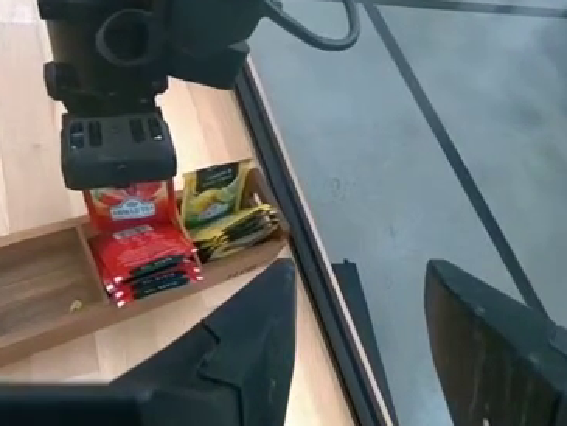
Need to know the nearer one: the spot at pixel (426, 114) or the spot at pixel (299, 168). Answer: spot at pixel (299, 168)
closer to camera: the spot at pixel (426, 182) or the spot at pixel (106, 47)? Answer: spot at pixel (106, 47)
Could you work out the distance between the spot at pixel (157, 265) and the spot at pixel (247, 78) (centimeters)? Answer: 27.0
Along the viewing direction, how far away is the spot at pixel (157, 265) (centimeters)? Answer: 38.7
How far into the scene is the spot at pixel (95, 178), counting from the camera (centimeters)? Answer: 26.3
